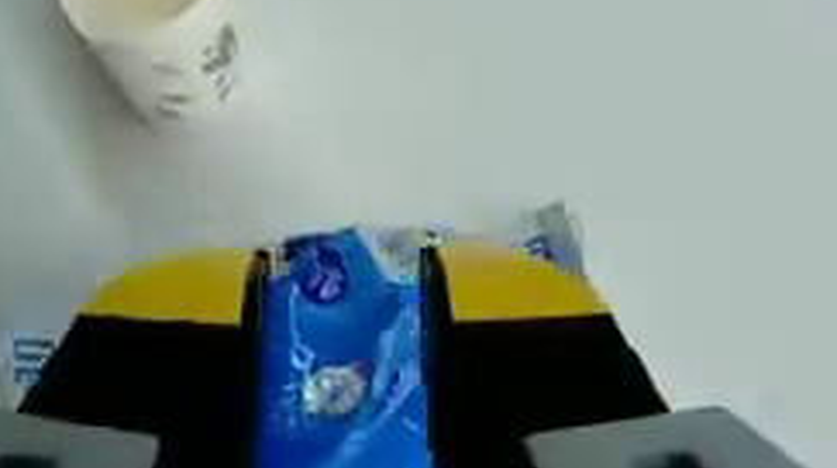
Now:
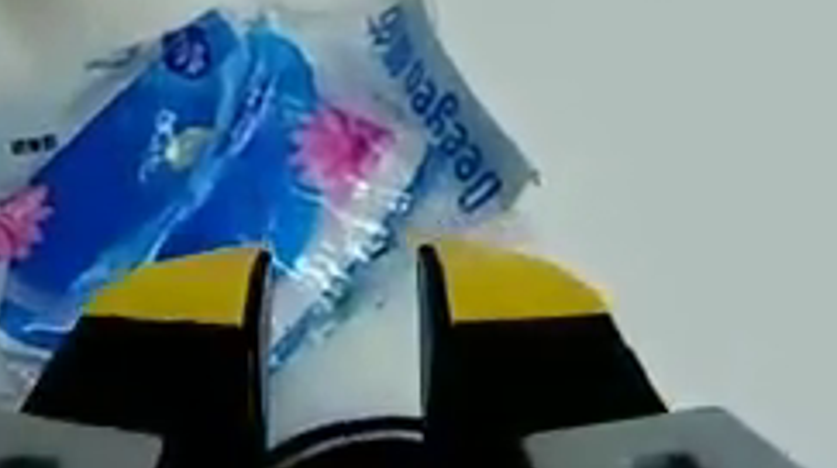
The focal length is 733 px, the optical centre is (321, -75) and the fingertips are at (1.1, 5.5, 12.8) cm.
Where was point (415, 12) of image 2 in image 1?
[566, 257]
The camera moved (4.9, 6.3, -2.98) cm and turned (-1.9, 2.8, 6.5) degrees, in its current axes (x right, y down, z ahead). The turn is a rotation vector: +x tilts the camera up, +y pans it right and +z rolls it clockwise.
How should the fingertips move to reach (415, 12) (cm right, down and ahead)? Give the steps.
Match in image 1: (566, 257)
Lens distortion: too large to triangulate
Depth ≈ 25.3 cm
Right of the camera = (x - centre x) · depth / focal length = (415 - 321) · 25.3 / 733 = 3.2 cm
Down from the camera = (y - centre y) · depth / focal length = (12 - (-75)) · 25.3 / 733 = 3.0 cm
Offset = (right, down, depth) - fingertips = (3.2, 3.0, 25.3) - (1.1, 5.5, 12.8) = (2.1, -2.5, 12.5) cm
Between the fingers? no
